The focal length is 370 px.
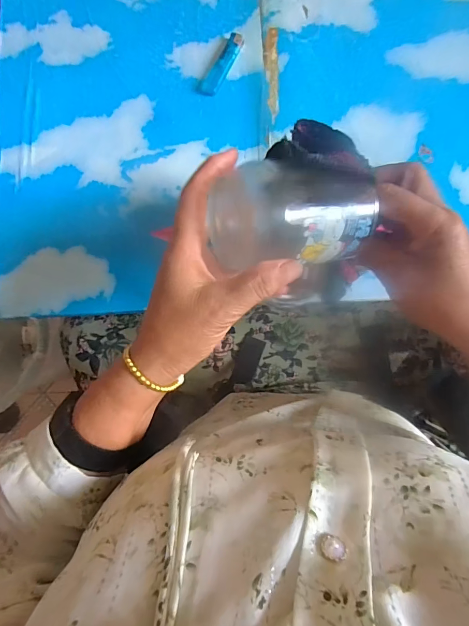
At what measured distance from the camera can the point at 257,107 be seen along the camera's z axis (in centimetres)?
44.4

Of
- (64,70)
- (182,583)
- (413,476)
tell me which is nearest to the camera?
(182,583)

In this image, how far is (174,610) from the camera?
16.2 cm

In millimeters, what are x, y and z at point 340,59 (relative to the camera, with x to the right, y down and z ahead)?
(126, -301, 444)

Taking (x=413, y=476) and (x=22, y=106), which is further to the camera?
(x=22, y=106)

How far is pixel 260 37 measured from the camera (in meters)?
0.453

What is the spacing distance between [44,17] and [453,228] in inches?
22.85

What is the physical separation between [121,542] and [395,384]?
403mm

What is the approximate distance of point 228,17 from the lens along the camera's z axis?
465mm

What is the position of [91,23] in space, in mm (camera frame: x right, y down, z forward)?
(-189, -381, 487)

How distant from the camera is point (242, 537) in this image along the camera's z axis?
191mm

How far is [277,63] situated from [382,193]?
0.296m

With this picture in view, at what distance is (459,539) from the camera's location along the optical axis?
17.4cm

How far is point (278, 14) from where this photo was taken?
455 mm

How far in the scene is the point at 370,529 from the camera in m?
0.186

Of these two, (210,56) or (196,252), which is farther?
(210,56)

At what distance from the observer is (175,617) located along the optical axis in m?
0.160

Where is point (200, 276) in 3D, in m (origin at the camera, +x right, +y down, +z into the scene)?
(-0.022, -0.024, 0.240)

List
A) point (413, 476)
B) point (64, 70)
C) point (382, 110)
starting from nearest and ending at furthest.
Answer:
point (413, 476), point (382, 110), point (64, 70)

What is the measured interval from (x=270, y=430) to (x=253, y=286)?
120 millimetres

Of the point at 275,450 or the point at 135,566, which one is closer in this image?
the point at 135,566

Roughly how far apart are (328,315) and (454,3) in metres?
0.396

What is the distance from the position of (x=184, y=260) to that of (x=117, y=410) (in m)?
0.110
